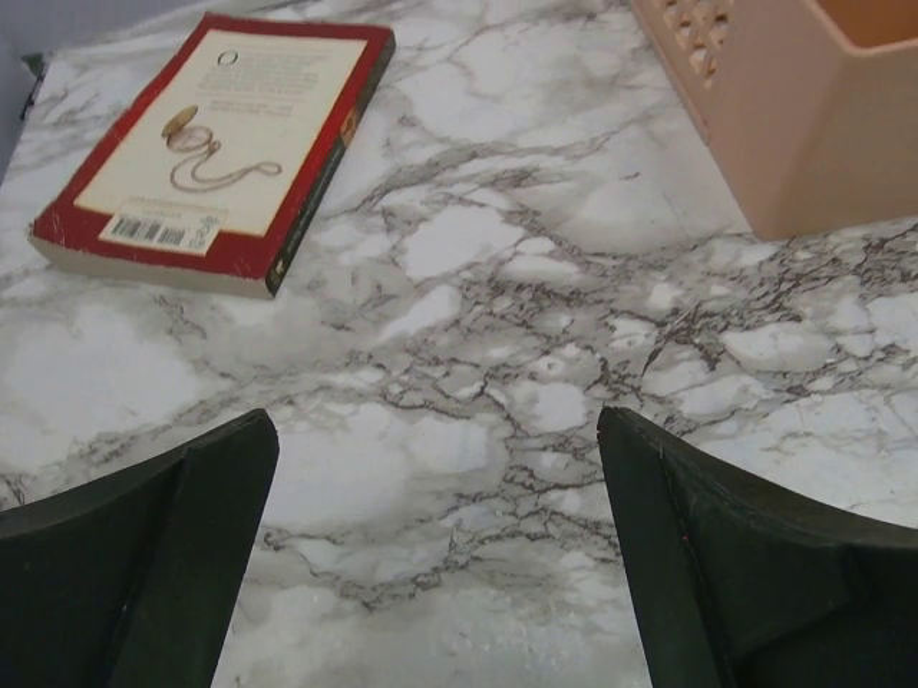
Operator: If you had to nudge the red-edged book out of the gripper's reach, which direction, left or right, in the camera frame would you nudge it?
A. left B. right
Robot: A
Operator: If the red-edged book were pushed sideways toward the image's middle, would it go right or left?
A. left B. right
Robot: B
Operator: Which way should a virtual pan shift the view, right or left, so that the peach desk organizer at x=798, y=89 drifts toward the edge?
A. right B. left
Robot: B
